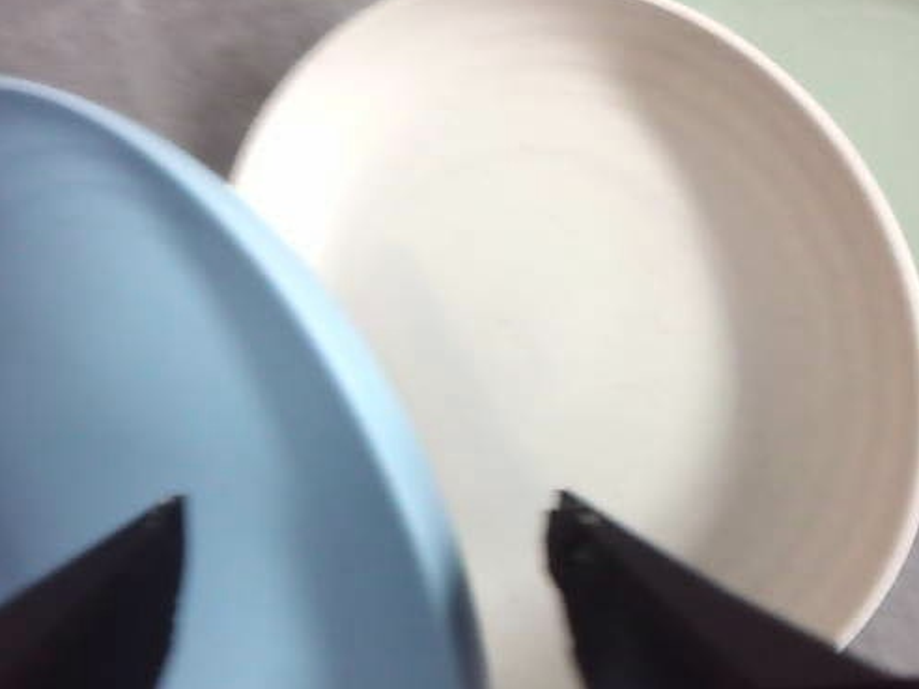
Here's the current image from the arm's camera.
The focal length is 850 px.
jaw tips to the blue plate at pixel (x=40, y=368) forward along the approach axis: 0.062 metres
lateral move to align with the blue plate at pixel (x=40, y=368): 0.074 metres left
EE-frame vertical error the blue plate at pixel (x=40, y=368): 0.001 metres up
